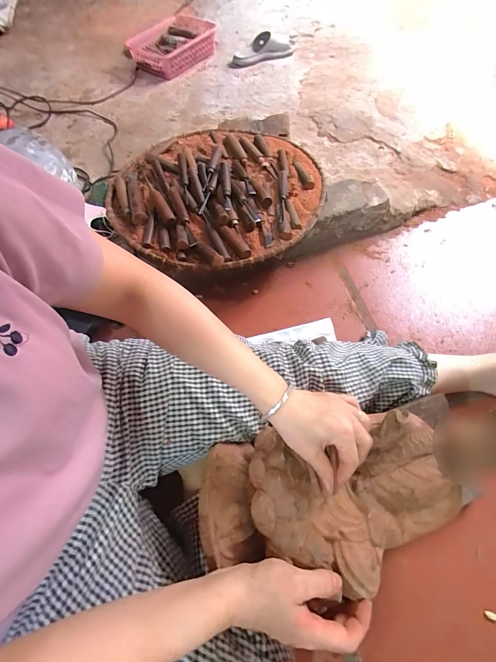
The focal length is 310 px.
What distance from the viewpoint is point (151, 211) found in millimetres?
708

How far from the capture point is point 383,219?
771 millimetres

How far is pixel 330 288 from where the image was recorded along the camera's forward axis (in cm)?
74.4

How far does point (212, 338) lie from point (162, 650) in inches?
10.86

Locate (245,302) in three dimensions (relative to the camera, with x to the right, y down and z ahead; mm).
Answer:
(-4, -69, 732)

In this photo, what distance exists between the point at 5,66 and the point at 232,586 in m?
1.86

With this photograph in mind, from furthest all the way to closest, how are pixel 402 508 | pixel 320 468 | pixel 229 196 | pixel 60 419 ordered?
pixel 229 196 > pixel 402 508 > pixel 320 468 > pixel 60 419

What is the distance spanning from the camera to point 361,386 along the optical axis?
1.699 feet

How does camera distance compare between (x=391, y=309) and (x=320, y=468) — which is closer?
(x=320, y=468)

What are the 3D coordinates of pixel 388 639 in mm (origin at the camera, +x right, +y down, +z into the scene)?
(206, 450, 479)

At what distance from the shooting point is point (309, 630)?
0.995 ft

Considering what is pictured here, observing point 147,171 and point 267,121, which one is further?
point 267,121

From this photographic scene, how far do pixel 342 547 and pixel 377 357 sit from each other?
29.3 centimetres

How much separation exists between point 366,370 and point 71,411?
43.2 centimetres

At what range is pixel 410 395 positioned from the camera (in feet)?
1.75

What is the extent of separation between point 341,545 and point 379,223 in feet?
2.29

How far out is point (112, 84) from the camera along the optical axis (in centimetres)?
113.6

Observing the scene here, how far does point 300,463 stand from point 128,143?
1.05 metres

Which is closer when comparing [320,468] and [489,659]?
[320,468]

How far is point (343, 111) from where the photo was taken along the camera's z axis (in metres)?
1.02

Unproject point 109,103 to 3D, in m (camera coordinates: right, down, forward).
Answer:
(-0.477, -0.791, 1.062)

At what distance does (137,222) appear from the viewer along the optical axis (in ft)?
2.26

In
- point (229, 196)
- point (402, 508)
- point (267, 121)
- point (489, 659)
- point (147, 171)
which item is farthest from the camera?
point (267, 121)
